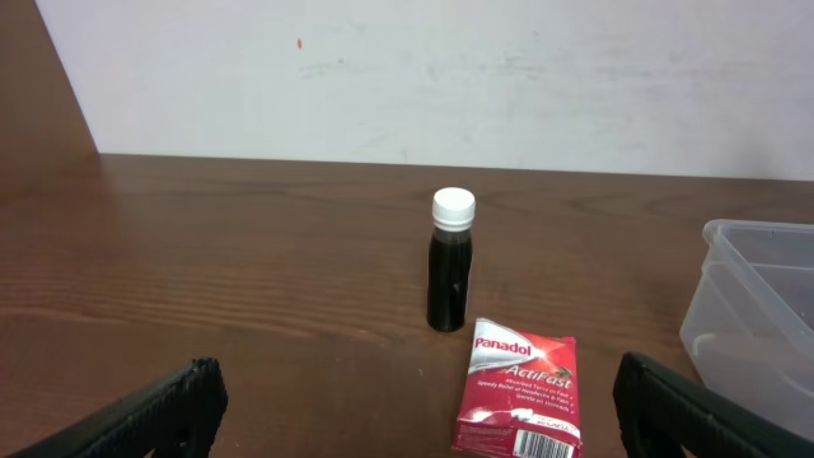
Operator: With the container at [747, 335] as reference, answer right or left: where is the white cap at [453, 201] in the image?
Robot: left
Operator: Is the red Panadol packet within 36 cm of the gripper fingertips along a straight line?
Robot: yes
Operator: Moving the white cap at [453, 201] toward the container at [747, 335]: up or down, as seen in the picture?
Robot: down
